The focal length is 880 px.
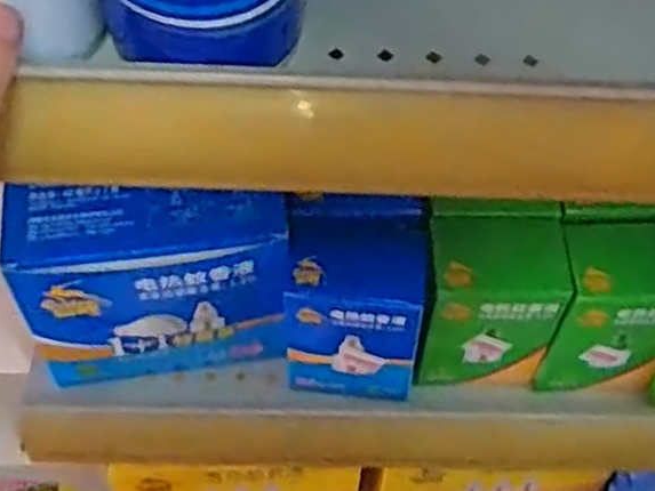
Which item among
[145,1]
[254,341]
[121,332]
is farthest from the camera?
[254,341]

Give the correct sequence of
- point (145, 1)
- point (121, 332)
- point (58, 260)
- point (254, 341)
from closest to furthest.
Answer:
1. point (145, 1)
2. point (58, 260)
3. point (121, 332)
4. point (254, 341)

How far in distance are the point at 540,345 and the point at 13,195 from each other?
0.275 meters

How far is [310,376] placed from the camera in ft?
1.582

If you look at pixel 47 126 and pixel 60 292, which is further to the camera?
pixel 60 292

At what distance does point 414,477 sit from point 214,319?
0.869ft

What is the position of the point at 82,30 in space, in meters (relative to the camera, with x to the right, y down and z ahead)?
(-0.082, -0.072, 0.299)

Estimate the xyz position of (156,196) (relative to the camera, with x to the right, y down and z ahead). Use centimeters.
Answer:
(-8.1, -2.3, 42.1)

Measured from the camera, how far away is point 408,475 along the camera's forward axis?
649 millimetres

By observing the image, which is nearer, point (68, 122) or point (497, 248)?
point (68, 122)

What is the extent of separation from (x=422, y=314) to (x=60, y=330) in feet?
0.593

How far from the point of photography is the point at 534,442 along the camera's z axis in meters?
0.495

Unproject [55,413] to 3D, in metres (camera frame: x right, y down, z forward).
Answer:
(-0.150, 0.093, 0.491)

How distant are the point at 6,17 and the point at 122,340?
22.6cm

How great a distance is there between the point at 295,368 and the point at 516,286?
0.434 feet

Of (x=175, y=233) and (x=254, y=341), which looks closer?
(x=175, y=233)

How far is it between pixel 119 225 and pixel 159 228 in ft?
0.061

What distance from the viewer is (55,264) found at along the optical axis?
1.335 ft

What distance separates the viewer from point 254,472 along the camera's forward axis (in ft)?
2.060

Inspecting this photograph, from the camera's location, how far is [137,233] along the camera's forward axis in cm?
41.7

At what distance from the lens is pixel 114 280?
0.415 metres

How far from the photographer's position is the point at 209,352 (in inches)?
19.55

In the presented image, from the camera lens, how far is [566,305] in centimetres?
43.0
